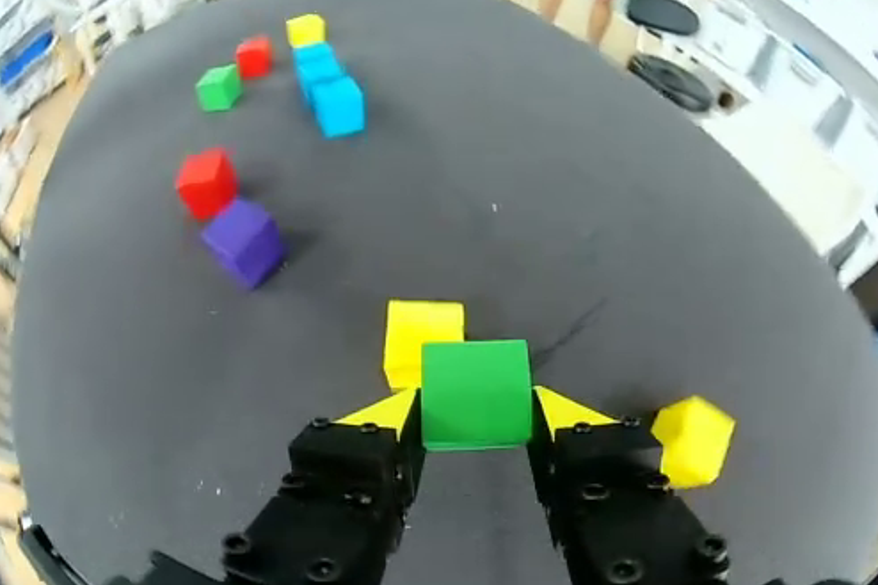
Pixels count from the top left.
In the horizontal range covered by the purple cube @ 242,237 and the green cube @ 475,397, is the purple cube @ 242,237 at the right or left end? left
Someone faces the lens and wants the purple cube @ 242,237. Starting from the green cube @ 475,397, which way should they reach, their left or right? right
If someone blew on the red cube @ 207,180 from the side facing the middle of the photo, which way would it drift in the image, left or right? left
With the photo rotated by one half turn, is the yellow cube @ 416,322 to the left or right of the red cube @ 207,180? left
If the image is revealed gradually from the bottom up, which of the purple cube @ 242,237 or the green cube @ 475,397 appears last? the purple cube
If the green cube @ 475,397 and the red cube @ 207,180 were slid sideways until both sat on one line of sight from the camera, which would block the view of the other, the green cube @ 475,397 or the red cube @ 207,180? the green cube
